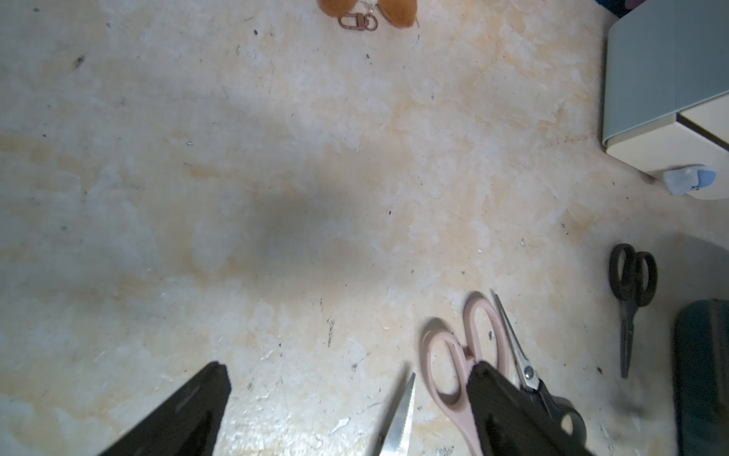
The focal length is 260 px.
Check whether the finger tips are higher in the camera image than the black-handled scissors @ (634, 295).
No.
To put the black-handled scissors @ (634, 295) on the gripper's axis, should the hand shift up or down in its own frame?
Move down.
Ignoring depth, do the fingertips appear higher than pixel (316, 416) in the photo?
Yes.
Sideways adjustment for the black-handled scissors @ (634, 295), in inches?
Probably 10.7 inches to the right.
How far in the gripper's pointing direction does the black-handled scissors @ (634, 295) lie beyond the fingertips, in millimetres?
Approx. 131 millimetres.
